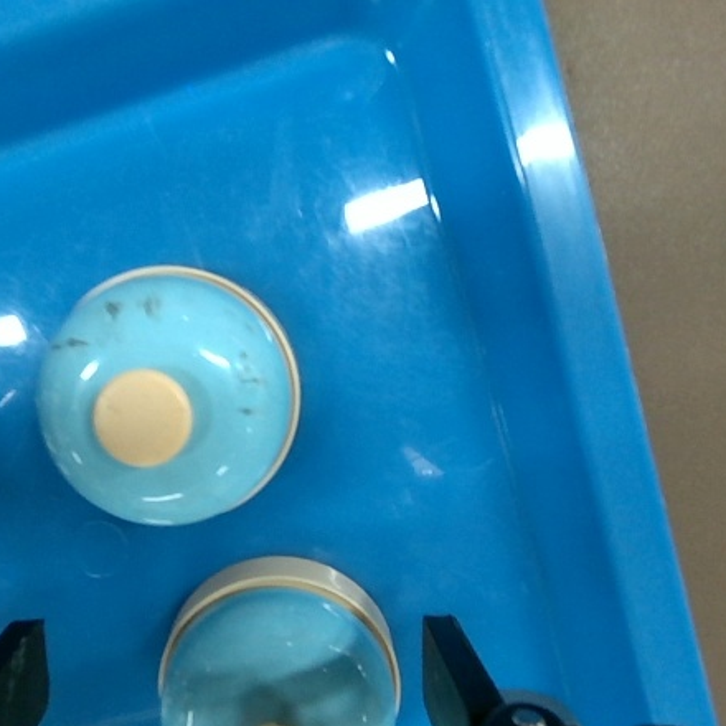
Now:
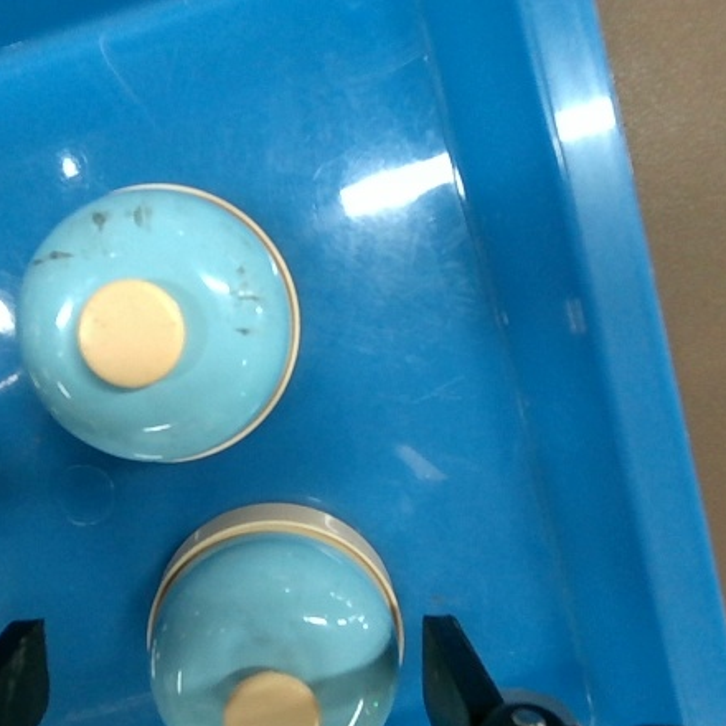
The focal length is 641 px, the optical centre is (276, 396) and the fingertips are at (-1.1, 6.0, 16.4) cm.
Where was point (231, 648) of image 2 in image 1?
[237, 701]
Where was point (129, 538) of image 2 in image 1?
[142, 586]
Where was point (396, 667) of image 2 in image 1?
[392, 713]
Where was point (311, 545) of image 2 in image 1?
[311, 599]
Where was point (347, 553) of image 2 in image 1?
[345, 606]
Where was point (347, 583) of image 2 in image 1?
[344, 635]
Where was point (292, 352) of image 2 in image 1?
[294, 418]
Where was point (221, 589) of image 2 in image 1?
[229, 644]
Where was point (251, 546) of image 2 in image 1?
[257, 601]
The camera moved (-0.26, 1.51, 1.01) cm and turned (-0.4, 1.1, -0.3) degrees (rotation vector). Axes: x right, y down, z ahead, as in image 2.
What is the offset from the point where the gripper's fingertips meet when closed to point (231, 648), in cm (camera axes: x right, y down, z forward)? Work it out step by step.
Match in image 1: (237, 701)
Lens distortion: small
Without the rotation = (237, 701) rotated by (0.4, -1.1, 0.3) degrees = (223, 696)
Disparity in y = 696 - 648 = 48 px
Pixels from centre = 696 - 396 = 300 px
Depth = (focal length · move down - pixels from centre · move ahead) / disparity = (641 · 1.51 - 300 · 1.01) / 48 = (967.91 - 303) / 48 = 664.91 / 48 = 13.9 cm
Right of the camera = (x - centre x) · depth / focal length = (231 - 276) · 13.9 / 641 = -1.0 cm
Down from the camera = (y - centre y) · depth / focal length = (648 - 396) · 13.9 / 641 = 5.5 cm
From the fingertips = (right, down, depth) - fingertips = (-1.0, 5.5, 13.9) - (-1.1, 6.0, 16.4) = (0.1, -0.5, -2.5) cm
Between the fingers? yes
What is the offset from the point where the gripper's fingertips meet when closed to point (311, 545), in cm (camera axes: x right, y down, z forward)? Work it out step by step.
Match in image 1: (311, 599)
Lens distortion: small
Without the rotation = (311, 599) rotated by (0.4, -1.1, 0.3) degrees = (298, 594)
Disparity in y = 594 - 545 = 49 px
Pixels from centre = 594 - 396 = 198 px
Depth = (focal length · move down - pixels from centre · move ahead) / disparity = (641 · 1.51 - 198 · 1.01) / 49 = (967.91 - 199.98) / 49 = 767.93 / 49 = 15.7 cm
Right of the camera = (x - centre x) · depth / focal length = (311 - 276) · 15.7 / 641 = 0.9 cm
Down from the camera = (y - centre y) · depth / focal length = (545 - 396) · 15.7 / 641 = 3.6 cm
From the fingertips = (right, down, depth) - fingertips = (0.9, 3.6, 15.7) - (-1.1, 6.0, 16.4) = (2.0, -2.4, -0.7) cm
Between the fingers? no
